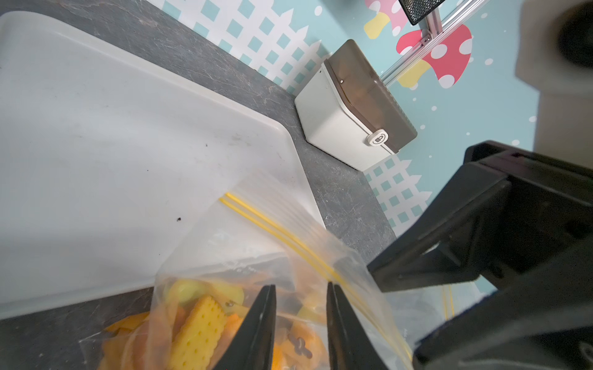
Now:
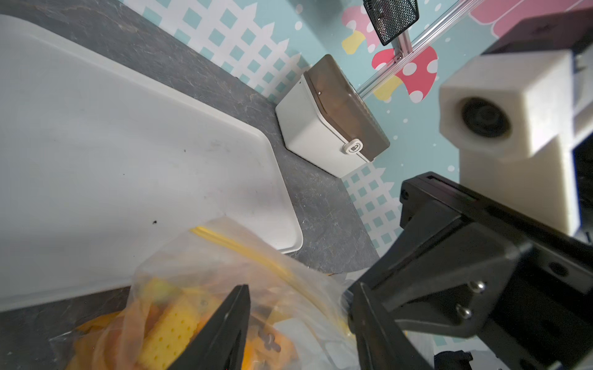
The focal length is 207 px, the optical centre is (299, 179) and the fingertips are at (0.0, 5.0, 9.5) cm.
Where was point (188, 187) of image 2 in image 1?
[210, 182]
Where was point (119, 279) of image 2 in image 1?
[145, 278]
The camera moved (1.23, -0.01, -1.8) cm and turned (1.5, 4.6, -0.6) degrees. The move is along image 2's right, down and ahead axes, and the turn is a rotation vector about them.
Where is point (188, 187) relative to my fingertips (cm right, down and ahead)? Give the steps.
In image 1: (210, 182)
Lens distortion: small
Corrected for the turn = (210, 182) rotated by (-1.5, -4.6, 0.6) degrees = (189, 187)
Disparity in x = 189 - 188 = 1 px, too small to triangulate
Depth by eye: about 27.4 cm
Right of the camera: about -14.7 cm
Down from the camera: about 0.9 cm
From the fingertips = (right, down, depth) - fingertips = (-14.7, 0.9, 27.4) - (0.0, 5.0, 9.5) = (-14.7, -4.1, 17.9) cm
If I closed now, would that point be between the fingertips? no
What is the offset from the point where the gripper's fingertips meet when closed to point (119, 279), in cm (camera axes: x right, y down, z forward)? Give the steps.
In image 1: (145, 278)
Lens distortion: small
Corrected for the turn = (145, 278) rotated by (-1.5, -4.6, 0.6) degrees = (114, 290)
Disparity in y = 290 - 279 = 11 px
Pixels from centre = 290 - 179 = 111 px
Depth = (focal length * move down - pixels from centre * move ahead) / disparity = (207 * (-0.01) - 111 * (-1.8)) / 11 = (-2.07 - (-199.8)) / 11 = 197.73 / 11 = 18.0 cm
Right of the camera: about -15.6 cm
Down from the camera: about 8.1 cm
From the fingertips = (right, down, depth) - fingertips = (-15.6, 8.1, 18.0) - (0.0, 5.0, 9.5) = (-15.6, 3.1, 8.5) cm
If I closed now, would that point be between the fingertips? no
